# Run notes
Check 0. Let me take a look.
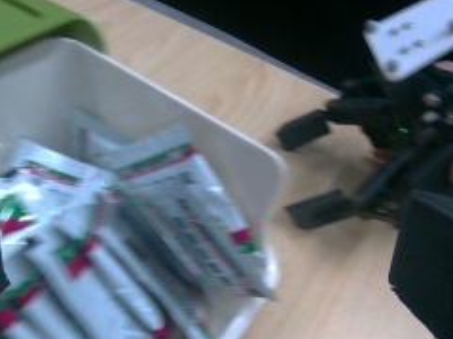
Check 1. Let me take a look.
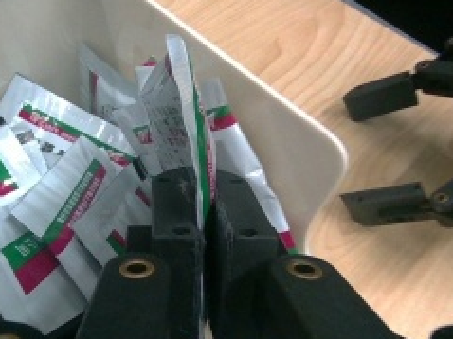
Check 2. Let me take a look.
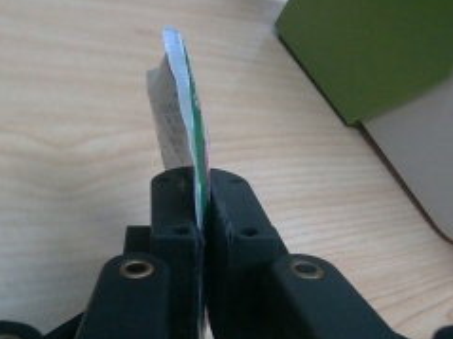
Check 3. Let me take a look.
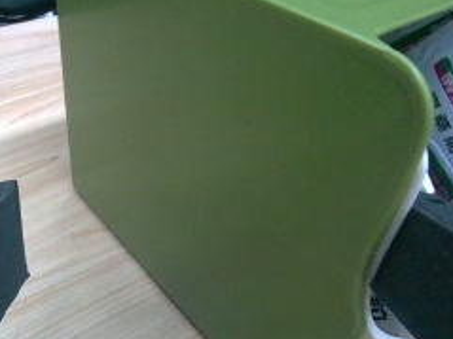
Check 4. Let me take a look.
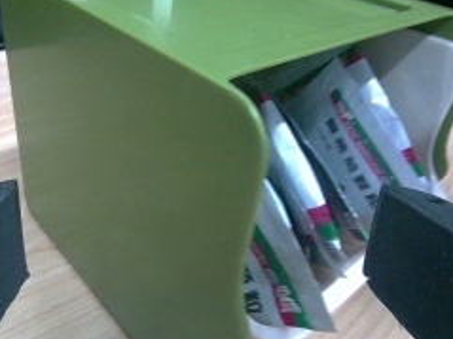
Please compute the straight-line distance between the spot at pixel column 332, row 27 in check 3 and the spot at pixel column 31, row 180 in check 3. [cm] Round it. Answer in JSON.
{"result_cm": 18}

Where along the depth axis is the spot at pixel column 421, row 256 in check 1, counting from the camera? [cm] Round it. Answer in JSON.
{"result_cm": 25}

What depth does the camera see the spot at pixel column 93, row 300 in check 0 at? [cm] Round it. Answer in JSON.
{"result_cm": 14}

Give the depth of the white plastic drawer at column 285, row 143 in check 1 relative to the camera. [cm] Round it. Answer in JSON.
{"result_cm": 14}

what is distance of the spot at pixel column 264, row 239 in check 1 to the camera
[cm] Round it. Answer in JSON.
{"result_cm": 8}

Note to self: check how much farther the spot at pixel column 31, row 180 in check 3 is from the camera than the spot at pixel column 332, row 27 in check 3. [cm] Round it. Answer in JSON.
{"result_cm": 13}

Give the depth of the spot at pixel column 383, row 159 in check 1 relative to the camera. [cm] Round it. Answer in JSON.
{"result_cm": 28}

